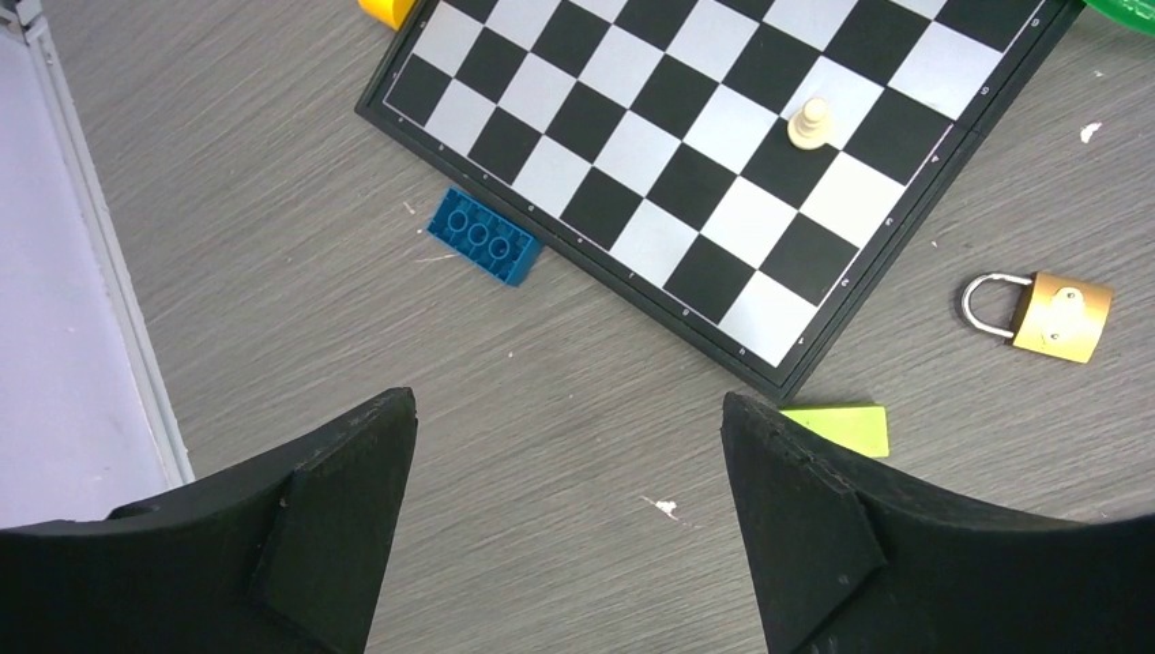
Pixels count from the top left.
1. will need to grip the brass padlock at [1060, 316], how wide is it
36 mm
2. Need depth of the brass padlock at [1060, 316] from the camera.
271 mm
